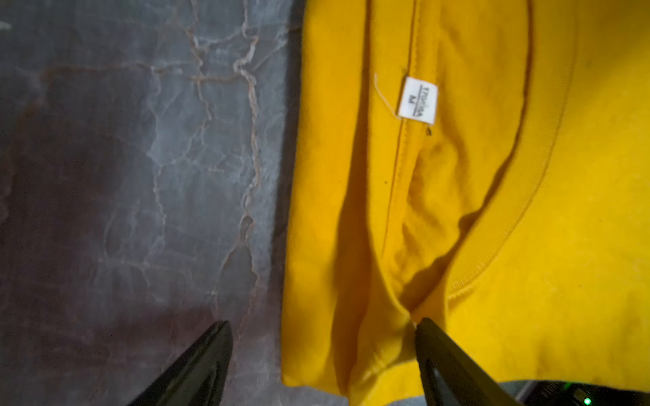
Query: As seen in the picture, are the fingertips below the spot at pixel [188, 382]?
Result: no
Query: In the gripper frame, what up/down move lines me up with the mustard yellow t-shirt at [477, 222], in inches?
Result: 1.2 up
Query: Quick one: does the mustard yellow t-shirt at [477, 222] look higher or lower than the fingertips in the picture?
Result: higher
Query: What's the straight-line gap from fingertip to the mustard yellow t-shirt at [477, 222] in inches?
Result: 3.3
